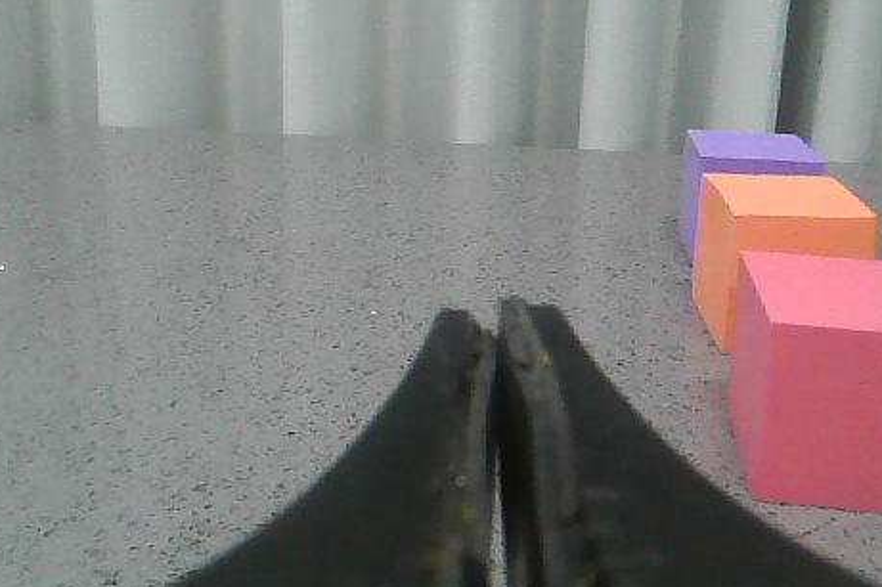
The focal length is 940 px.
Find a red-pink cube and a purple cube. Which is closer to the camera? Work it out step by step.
Red-pink cube: pixel (856, 356), depth: about 27.5 cm
Purple cube: pixel (710, 150), depth: about 47.4 cm
Depths: 27.5 < 47.4
Closer to the camera: red-pink cube
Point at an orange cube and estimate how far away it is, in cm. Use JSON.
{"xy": [779, 213], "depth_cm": 37.2}
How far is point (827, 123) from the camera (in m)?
0.709
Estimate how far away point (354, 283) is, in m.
0.444
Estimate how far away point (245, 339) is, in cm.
38.3
